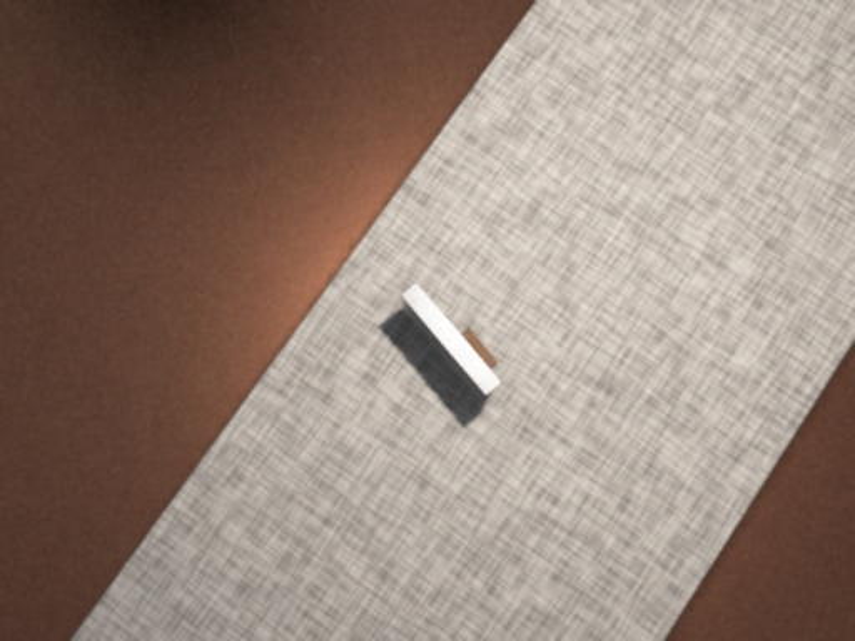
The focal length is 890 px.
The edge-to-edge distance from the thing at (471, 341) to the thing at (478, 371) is 0.8cm.
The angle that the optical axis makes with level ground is 82 degrees.
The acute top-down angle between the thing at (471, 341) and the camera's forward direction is 44 degrees.
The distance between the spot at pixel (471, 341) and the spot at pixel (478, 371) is 9.8cm.
